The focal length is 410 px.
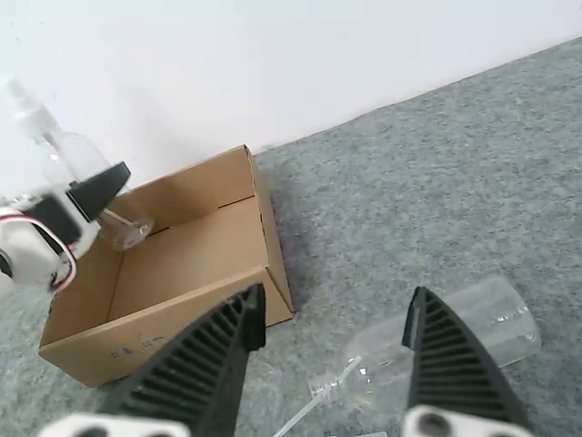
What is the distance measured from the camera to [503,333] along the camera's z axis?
0.258 m

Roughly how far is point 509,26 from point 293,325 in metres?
0.407

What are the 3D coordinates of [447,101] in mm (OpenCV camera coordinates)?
(167, -132, 461)

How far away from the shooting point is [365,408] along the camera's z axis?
256 mm

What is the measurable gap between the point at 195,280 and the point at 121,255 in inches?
4.71

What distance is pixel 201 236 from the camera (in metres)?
0.453

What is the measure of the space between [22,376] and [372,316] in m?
0.341

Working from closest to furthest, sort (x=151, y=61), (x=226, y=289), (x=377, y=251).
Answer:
(x=226, y=289) → (x=377, y=251) → (x=151, y=61)

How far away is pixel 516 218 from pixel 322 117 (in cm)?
26.2

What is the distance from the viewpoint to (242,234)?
43.1 centimetres

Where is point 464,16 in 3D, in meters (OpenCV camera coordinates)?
(0.178, -0.219, 0.444)

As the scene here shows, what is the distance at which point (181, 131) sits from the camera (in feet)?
1.634

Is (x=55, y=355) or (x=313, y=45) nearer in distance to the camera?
(x=55, y=355)

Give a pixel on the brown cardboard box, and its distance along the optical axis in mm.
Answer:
[182, 314], 290 mm

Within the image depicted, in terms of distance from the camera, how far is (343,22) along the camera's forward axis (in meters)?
0.434

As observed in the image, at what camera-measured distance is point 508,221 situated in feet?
1.079

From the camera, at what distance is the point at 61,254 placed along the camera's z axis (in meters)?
0.286

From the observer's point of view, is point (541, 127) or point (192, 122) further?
point (192, 122)
